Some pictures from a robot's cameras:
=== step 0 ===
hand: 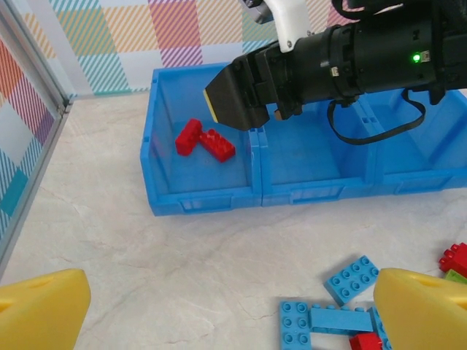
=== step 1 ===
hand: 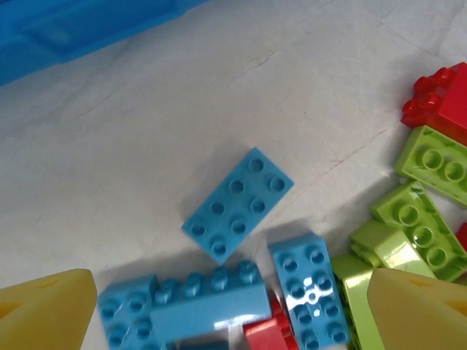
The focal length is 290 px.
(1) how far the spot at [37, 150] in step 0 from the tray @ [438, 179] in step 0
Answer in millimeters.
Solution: 716 millimetres
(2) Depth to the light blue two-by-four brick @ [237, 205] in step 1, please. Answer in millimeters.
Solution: 162 millimetres
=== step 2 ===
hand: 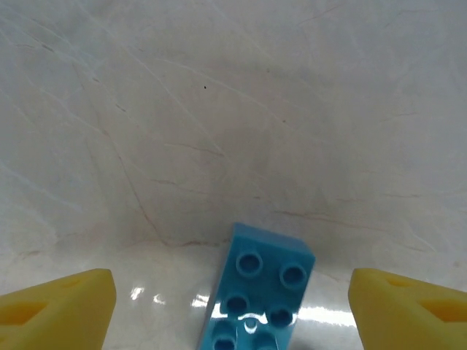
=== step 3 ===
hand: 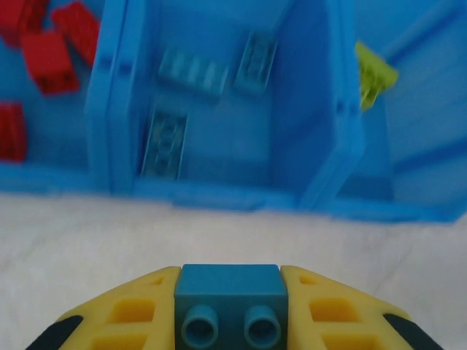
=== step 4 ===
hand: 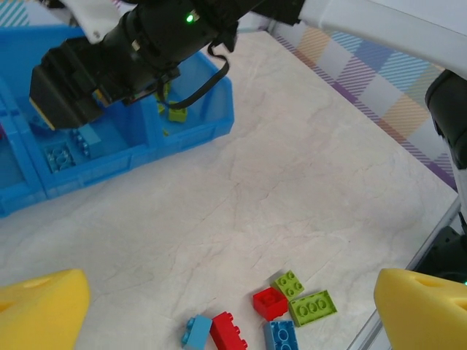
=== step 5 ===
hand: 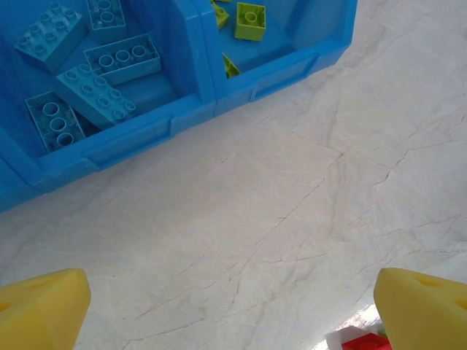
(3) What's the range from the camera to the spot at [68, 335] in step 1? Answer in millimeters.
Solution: 79 millimetres
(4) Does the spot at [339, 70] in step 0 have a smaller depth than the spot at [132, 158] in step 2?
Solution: no
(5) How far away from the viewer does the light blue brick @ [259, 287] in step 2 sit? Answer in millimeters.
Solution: 104 millimetres
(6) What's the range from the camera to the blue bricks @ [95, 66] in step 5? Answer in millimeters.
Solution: 270 millimetres
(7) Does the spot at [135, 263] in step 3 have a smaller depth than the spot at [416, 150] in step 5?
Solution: yes
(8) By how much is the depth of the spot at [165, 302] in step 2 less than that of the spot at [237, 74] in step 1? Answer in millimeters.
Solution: 53 millimetres
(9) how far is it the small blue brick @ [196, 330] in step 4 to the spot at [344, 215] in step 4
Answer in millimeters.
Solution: 338 millimetres
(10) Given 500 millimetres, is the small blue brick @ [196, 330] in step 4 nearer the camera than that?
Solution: yes
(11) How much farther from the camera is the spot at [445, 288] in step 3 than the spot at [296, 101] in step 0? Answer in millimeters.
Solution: 59 millimetres
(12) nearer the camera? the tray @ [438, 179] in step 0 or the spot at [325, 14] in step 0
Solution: the tray @ [438, 179] in step 0
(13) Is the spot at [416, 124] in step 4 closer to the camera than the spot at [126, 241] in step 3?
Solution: no
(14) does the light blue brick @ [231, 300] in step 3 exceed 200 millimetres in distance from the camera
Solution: no
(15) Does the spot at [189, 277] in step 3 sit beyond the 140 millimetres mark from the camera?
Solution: no
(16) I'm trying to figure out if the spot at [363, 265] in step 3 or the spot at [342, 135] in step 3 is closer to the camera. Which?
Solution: the spot at [342, 135] in step 3
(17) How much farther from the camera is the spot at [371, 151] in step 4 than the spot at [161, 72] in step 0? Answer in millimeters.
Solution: 195 millimetres
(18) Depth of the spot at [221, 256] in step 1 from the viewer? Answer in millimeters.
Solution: 160 millimetres
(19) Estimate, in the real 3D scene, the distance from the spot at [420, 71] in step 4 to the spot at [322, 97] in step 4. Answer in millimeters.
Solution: 236 millimetres
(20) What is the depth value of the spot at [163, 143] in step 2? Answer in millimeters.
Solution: 121 millimetres
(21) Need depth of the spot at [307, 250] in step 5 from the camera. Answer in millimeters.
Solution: 268 millimetres
